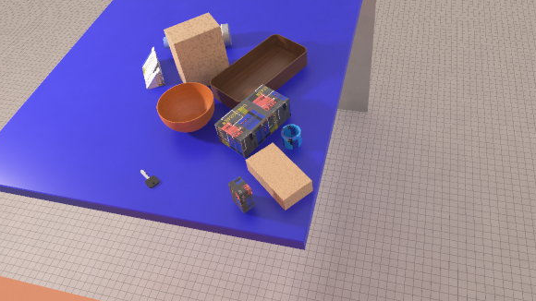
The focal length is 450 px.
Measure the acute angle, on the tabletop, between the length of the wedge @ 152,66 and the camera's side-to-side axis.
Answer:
About 72 deg
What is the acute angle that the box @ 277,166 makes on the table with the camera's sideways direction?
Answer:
About 54 deg
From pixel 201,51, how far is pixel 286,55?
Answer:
About 21.6 cm
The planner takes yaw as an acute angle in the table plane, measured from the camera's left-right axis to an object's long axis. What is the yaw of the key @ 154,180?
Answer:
About 47 deg
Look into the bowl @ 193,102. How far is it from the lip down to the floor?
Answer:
About 5.9 cm
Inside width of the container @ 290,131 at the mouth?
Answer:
About 3.1 cm
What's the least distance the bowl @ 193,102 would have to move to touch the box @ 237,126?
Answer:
About 2.9 cm
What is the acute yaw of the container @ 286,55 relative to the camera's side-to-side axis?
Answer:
About 47 deg
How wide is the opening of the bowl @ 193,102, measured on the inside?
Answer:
About 11.3 cm
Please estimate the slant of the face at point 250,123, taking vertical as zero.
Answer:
About 90 deg
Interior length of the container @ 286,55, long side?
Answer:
About 21.7 cm
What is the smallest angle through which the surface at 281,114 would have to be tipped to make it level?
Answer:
About 90 deg
